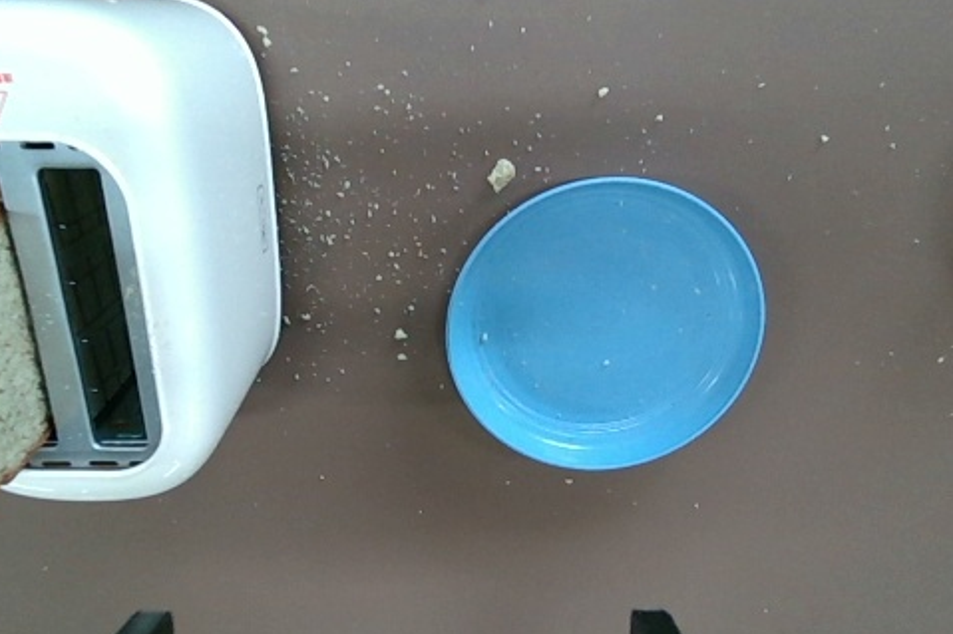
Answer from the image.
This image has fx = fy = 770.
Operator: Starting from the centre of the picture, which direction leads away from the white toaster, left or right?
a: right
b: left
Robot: a
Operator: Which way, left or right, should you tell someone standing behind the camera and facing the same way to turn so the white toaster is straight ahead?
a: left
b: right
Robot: a
